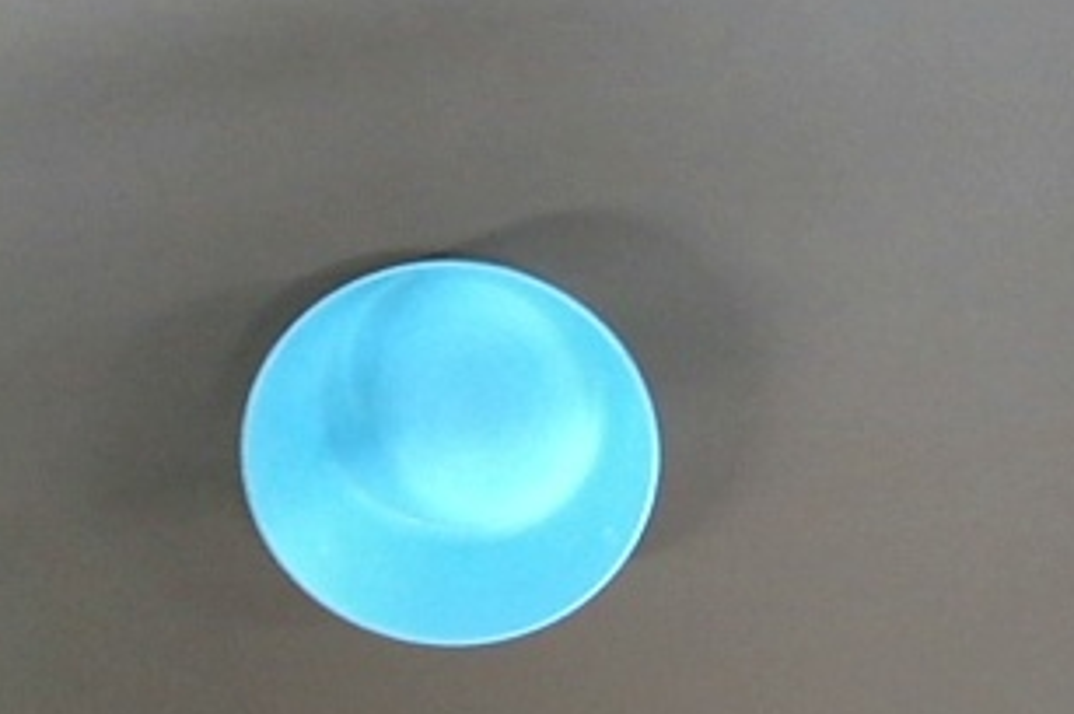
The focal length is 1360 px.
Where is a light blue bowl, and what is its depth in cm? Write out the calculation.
Pixel: (446, 453)
Opposite edges: (239, 453), (659, 453)
Span in pixels = 659 - 239 = 420 px
Physical span ≈ 12.1 cm
Distance from the camera = focal length × physical span / span in pixels = 1360 × 12.1 / 420 = 39.2 cm
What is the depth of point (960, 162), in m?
0.41
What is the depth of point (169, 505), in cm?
44.1
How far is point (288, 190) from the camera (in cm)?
41.1
